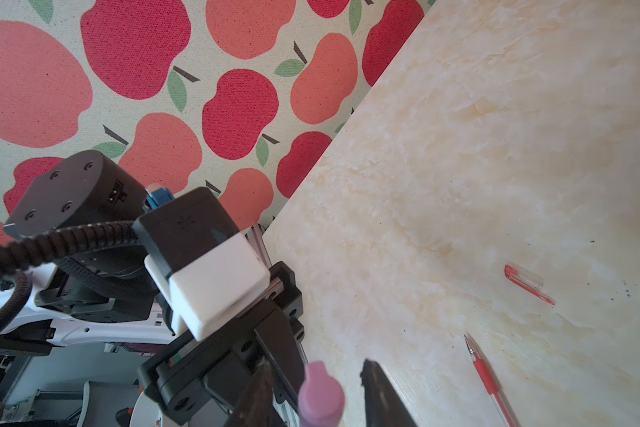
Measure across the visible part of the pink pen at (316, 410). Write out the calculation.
Physical span ≈ 1.2 cm
Edges: (297, 410), (343, 412)
Span in the image = sqrt((343 - 297)^2 + (412 - 410)^2) = 46 px
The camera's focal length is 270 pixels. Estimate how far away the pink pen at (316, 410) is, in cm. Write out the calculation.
Distance from the camera = focal length * physical span / span in the image = 270 * 1.2 / 46 = 7.0 cm
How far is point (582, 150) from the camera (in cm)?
29.4
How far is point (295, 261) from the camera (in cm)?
56.1
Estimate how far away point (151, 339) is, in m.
0.375
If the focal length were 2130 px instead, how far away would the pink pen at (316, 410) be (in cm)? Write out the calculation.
Distance from the camera = focal length * physical span / span in the image = 2130 * 1.2 / 46 = 55.6 cm
